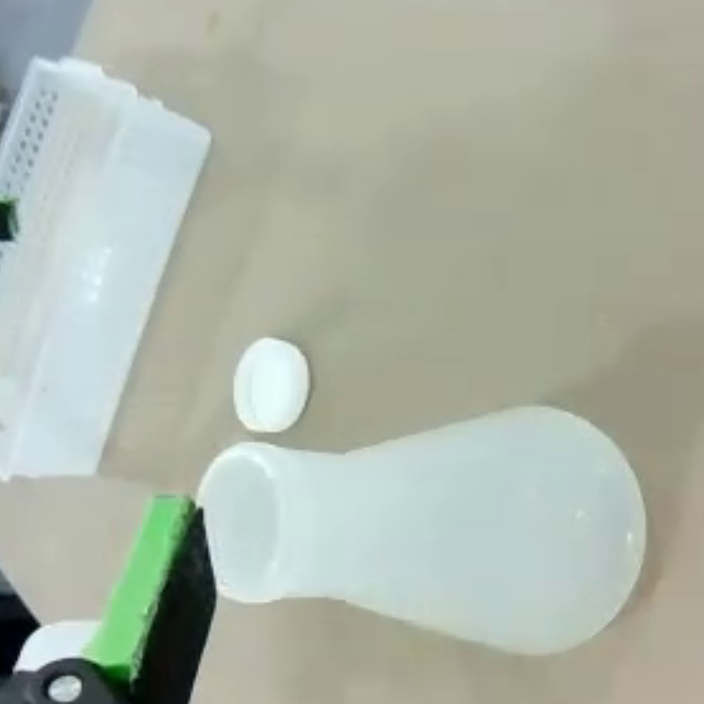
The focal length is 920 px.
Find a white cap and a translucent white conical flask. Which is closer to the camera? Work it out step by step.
White cap: pixel (270, 374), depth: about 51.4 cm
Translucent white conical flask: pixel (491, 532), depth: about 30.2 cm
Compare the depths: 30.2 < 51.4
Closer: translucent white conical flask
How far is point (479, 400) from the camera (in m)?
0.427
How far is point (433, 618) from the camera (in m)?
0.307
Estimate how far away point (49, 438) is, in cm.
60.6
